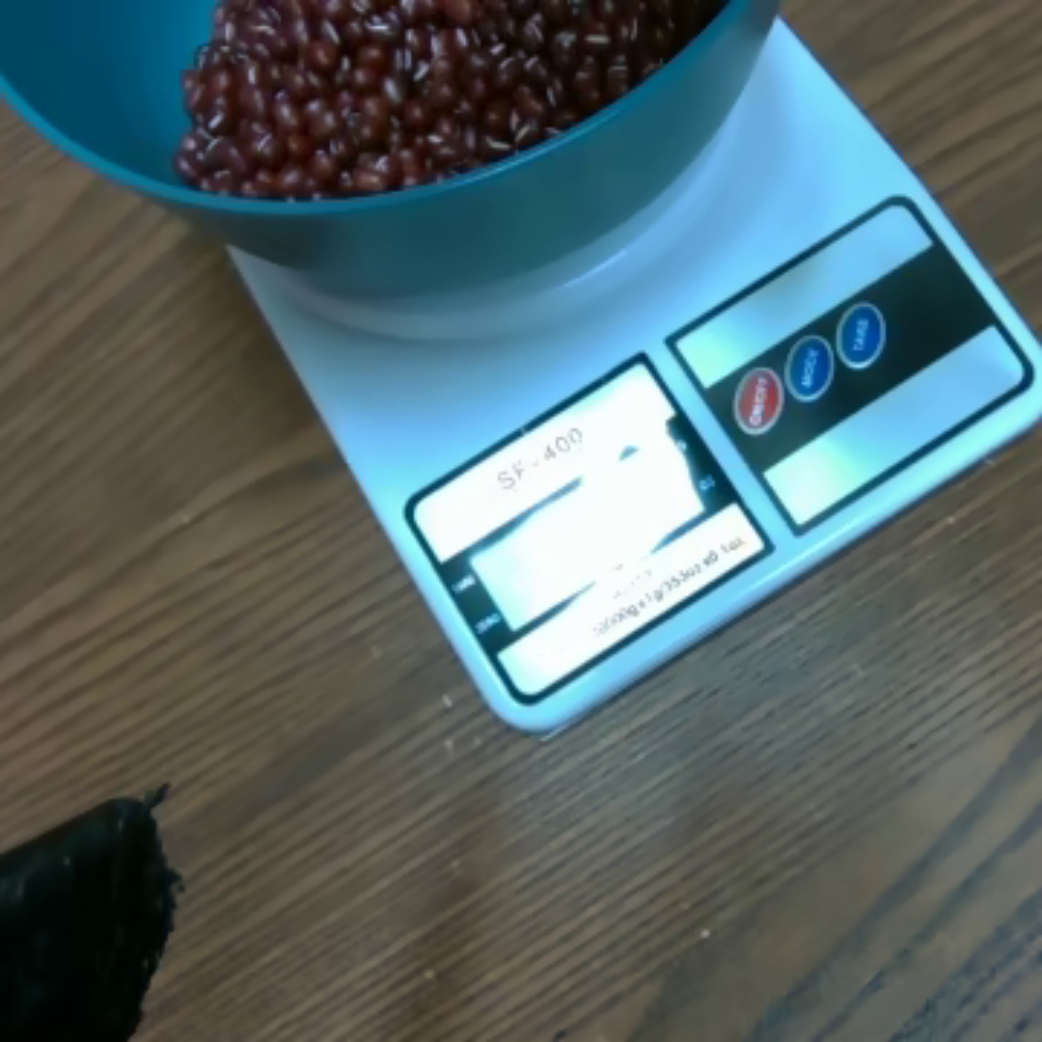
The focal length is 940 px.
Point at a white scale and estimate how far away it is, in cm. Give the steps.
Position in the image: (635, 429)
Opposite edges: (375, 506), (917, 177)
Span in the image = sqrt((917 - 375)**2 + (506 - 177)**2) = 634 px
Physical span ~ 15.0 cm
Depth = focal length * physical span / span in the image = 940 * 15.0 / 634 = 22.2 cm
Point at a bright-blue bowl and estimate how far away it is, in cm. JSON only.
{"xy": [82, 59], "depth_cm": 18.9}
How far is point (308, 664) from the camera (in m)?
0.232
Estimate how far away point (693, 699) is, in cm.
22.0
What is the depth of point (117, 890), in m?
0.087
